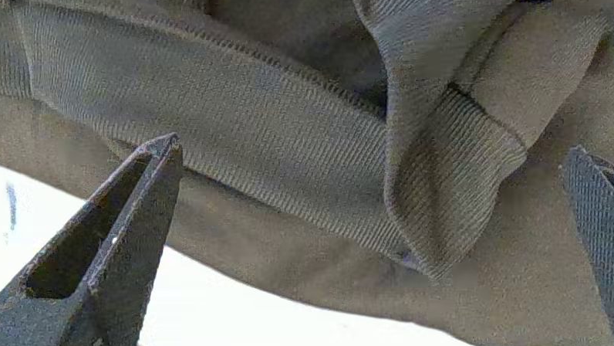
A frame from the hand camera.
Quick one: depth of the ribbed cuff at pixel (453, 155) in millimeters? Number only. 170
Quick one: depth of point (136, 62) in millimeters? Number only. 210
Quick one: depth of point (335, 39) in millimeters? Number only. 222
